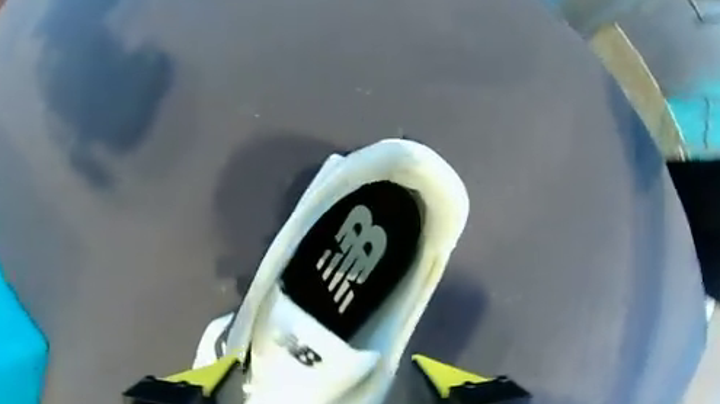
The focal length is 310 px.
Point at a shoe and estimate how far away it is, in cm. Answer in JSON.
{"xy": [361, 212], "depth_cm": 17.1}
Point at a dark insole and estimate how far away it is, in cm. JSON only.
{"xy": [351, 260], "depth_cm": 17.6}
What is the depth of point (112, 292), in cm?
22.1
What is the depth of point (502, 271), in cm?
21.8
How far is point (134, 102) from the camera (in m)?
0.208
